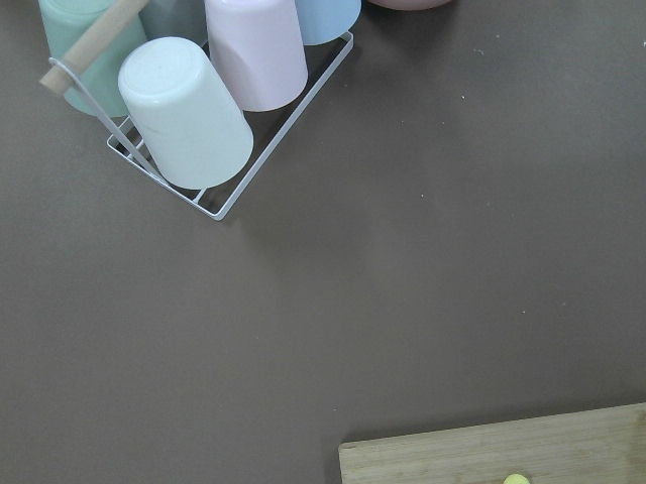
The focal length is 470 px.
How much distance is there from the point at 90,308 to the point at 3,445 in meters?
0.128

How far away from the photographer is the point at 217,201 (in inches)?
17.14

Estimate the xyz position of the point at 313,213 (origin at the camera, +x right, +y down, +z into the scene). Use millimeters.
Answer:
(-9, -29, 431)

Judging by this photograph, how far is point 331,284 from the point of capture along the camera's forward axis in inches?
16.28

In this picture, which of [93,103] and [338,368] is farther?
[338,368]

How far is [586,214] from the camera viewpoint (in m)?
0.424

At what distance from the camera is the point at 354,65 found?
47.1cm

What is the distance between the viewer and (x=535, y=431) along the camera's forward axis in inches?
14.41

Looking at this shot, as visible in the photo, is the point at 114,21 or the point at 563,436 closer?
the point at 114,21

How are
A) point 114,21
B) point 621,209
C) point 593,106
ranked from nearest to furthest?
1. point 114,21
2. point 621,209
3. point 593,106

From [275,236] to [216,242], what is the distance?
53 millimetres

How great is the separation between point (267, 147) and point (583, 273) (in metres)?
0.304

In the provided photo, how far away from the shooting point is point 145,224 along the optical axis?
432 millimetres

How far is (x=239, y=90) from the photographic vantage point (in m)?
0.346

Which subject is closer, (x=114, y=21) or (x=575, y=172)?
(x=114, y=21)

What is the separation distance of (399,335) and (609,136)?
0.908 feet

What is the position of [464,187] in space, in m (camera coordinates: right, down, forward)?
(0.130, -0.053, 0.434)

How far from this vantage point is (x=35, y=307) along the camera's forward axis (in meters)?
0.415

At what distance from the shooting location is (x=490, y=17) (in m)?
0.481

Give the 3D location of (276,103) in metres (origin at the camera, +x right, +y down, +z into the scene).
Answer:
(-0.036, -0.108, 0.359)

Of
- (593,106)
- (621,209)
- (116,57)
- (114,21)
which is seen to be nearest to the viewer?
(114,21)

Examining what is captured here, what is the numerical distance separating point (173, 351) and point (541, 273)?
1.071 ft

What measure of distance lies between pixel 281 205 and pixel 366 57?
17.7cm
